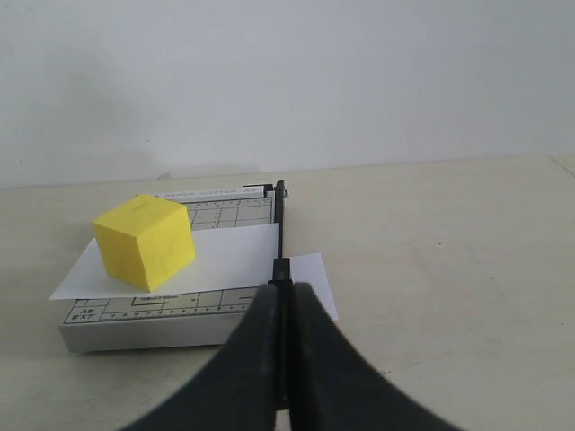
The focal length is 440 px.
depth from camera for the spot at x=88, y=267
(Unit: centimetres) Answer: about 44.5cm
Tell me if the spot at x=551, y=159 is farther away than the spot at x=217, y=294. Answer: yes
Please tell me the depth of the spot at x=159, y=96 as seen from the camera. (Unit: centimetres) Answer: about 65.6cm
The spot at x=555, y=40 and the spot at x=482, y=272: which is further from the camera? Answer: the spot at x=555, y=40
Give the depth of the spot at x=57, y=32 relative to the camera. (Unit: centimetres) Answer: about 61.5cm
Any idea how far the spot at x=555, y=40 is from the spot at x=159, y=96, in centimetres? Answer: about 56.0cm
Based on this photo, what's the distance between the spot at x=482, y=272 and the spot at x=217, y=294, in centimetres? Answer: about 26.6cm
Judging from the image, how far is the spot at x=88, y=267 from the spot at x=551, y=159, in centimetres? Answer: about 64.9cm
